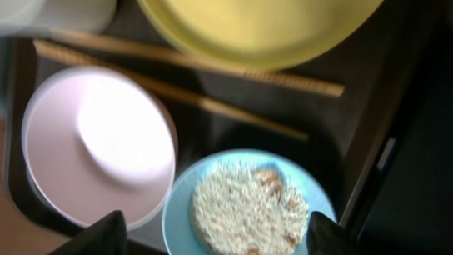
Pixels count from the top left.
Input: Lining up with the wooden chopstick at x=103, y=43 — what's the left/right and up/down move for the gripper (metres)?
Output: left 0.092 meters / up 0.048 meters
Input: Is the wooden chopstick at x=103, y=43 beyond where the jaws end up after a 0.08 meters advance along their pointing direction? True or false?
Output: true
